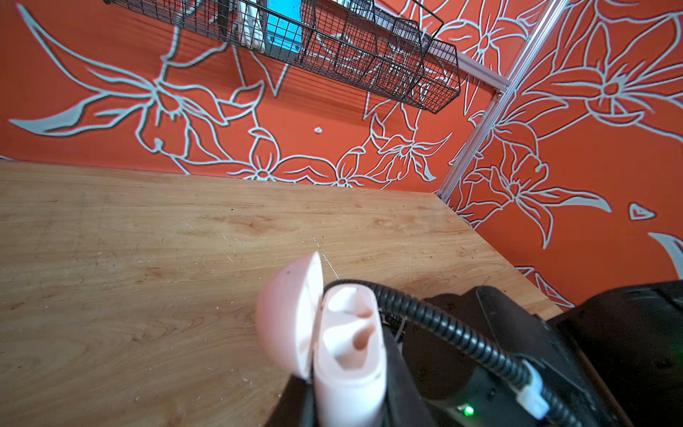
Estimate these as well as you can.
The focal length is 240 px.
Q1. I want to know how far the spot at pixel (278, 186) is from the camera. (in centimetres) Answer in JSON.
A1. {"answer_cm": 58.8}

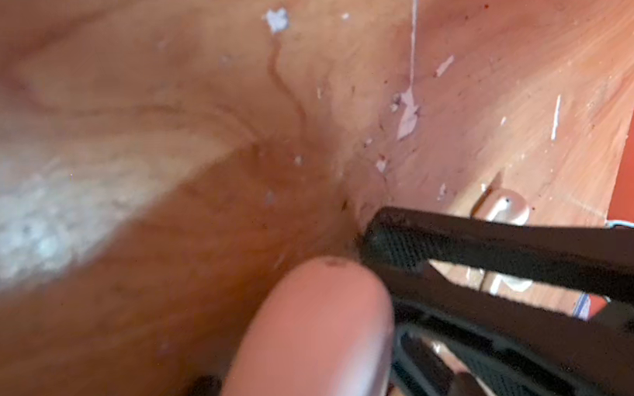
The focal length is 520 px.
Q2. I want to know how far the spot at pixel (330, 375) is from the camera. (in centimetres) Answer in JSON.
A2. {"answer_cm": 8.4}

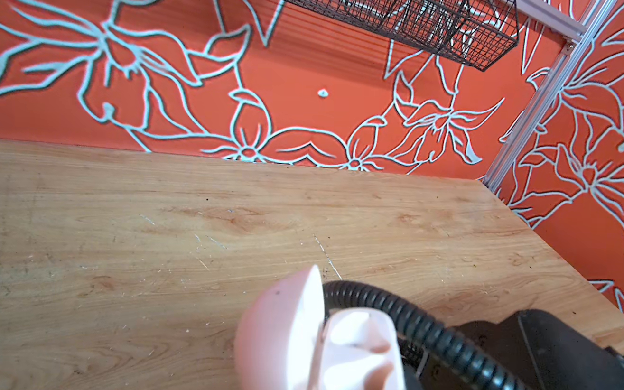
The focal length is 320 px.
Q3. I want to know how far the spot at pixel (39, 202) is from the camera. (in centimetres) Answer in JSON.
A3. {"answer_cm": 41.2}

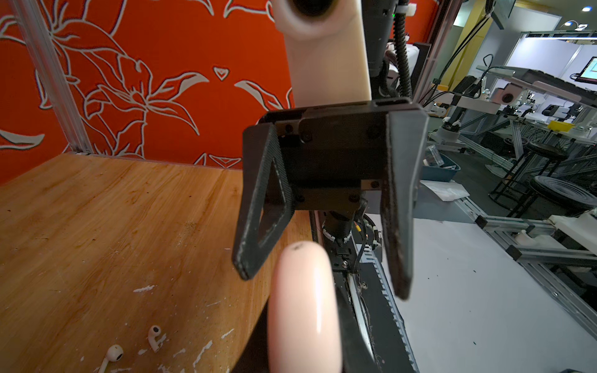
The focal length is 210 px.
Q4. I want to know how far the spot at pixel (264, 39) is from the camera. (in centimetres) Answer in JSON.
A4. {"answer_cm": 57.5}

